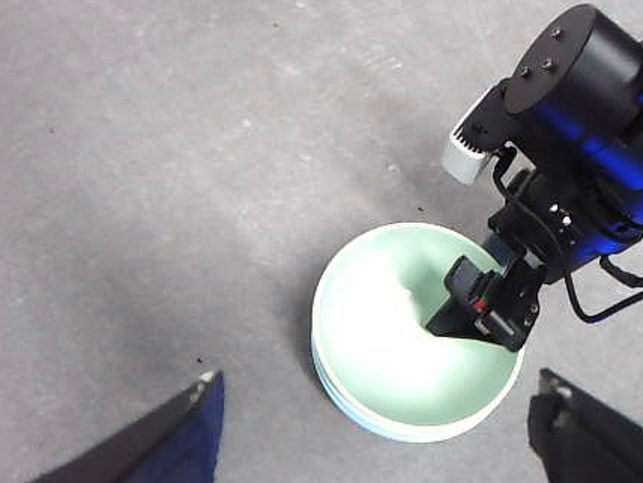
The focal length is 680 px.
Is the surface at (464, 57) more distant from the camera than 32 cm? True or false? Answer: true
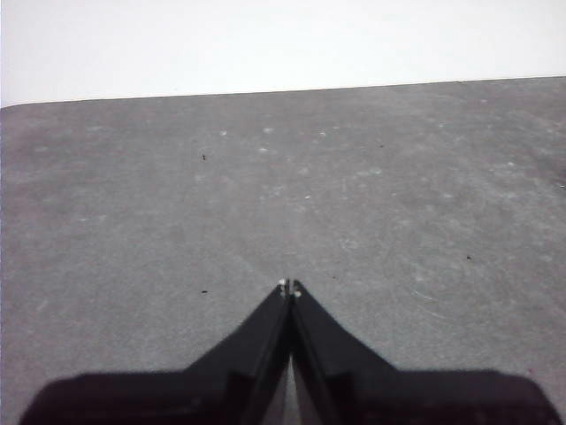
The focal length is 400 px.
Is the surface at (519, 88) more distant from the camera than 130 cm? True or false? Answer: false
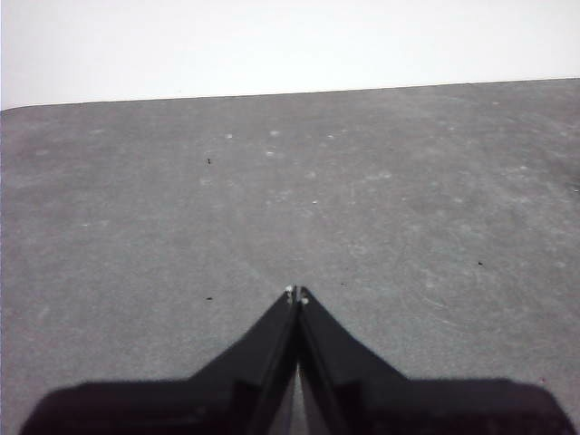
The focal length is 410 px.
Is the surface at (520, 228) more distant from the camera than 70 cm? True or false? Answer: false
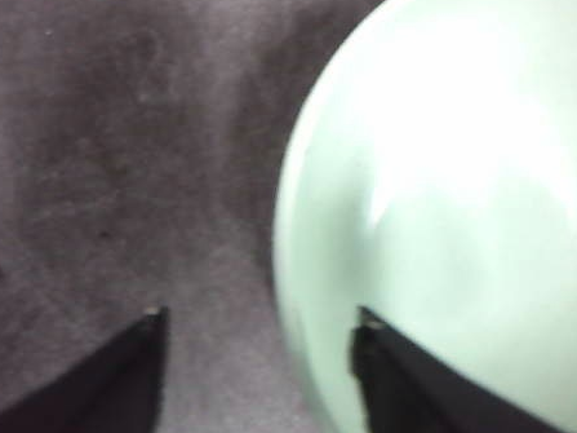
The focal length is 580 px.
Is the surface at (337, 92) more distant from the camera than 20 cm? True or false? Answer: false
